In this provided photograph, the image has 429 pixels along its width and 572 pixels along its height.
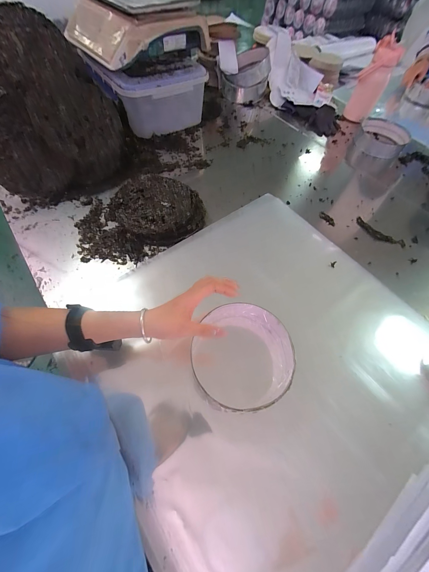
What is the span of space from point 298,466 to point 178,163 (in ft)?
2.576

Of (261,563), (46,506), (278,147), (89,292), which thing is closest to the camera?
(46,506)

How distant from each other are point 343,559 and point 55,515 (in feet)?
1.201

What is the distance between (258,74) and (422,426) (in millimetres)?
1121

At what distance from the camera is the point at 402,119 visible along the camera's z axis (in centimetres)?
109.7

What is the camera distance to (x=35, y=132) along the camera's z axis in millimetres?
544

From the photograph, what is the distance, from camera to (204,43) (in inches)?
25.89

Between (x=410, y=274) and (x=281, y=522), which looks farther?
(x=410, y=274)

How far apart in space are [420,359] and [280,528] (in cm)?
39.1

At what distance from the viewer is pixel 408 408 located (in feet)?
1.334

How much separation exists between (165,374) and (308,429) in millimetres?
270

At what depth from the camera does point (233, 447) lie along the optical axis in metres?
0.379

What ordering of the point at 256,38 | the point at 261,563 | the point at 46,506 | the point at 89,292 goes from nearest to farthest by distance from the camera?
the point at 46,506
the point at 261,563
the point at 89,292
the point at 256,38

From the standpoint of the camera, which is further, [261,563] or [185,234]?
[185,234]

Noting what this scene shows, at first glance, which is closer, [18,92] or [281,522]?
[281,522]

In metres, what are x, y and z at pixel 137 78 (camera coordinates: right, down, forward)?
(-0.211, -0.568, 0.626)

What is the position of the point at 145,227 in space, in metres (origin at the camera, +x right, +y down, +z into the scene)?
(-0.164, -0.139, 0.541)

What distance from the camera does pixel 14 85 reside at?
21.57 inches

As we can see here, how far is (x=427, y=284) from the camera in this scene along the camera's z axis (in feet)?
1.815

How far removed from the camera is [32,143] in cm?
55.4

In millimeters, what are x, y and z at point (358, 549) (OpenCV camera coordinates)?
(193, 354, 307)

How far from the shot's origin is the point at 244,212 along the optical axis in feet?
1.982

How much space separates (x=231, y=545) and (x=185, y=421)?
165 millimetres
